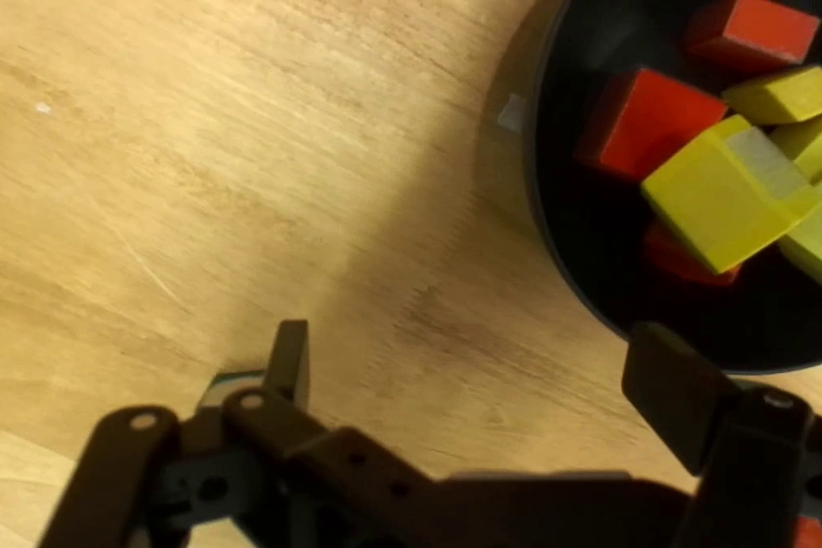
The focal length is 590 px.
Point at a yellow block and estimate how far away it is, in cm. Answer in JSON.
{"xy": [778, 99], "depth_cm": 21.4}
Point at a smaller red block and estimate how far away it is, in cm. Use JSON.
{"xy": [667, 255], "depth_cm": 23.6}
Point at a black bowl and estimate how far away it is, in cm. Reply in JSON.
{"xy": [768, 325], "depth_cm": 22.4}
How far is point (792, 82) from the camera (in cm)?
21.4
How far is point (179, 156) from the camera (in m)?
0.248
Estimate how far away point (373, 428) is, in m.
0.281
